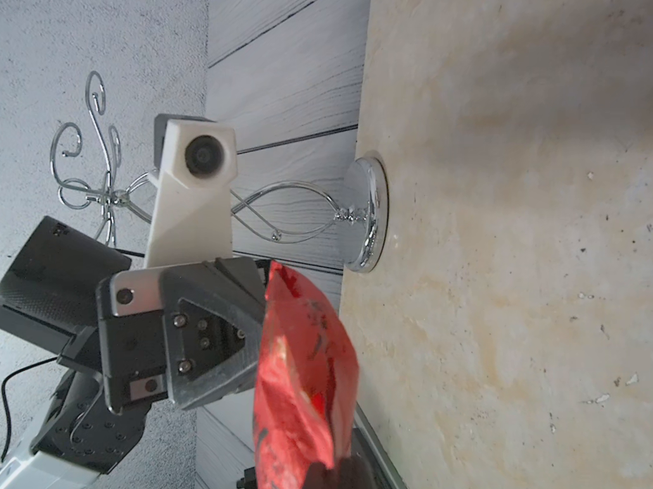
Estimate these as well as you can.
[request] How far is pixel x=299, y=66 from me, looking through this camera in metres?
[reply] The camera is 0.650 metres from pixel x=299, y=66.
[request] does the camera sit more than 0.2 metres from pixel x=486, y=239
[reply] Yes.
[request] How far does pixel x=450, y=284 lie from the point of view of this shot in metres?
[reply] 0.364 metres.
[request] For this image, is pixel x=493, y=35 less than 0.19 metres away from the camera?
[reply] No.
